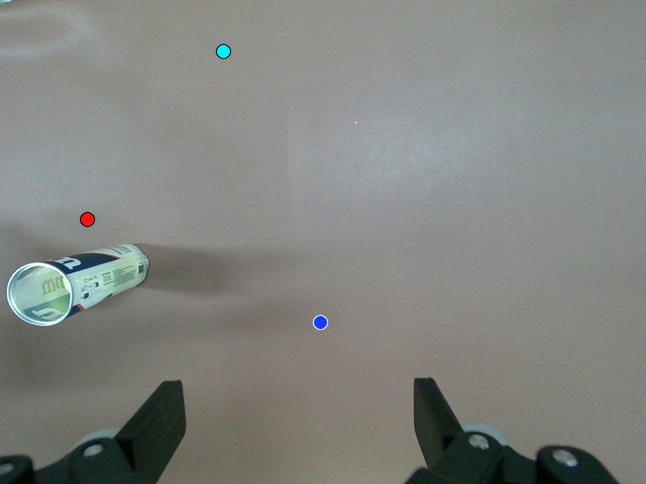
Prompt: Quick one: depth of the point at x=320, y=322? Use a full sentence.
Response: As far as I can tell, the point at x=320, y=322 is 0.656 m from the camera.

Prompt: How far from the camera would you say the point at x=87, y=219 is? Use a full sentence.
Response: The z-distance from the camera to the point at x=87, y=219 is 0.636 m.

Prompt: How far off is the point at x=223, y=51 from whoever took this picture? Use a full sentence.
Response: In camera coordinates, the point at x=223, y=51 has a depth of 0.602 m.

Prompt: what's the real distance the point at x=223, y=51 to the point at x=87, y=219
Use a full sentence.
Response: As the crow flies, the point at x=223, y=51 to the point at x=87, y=219 is 0.349 m.

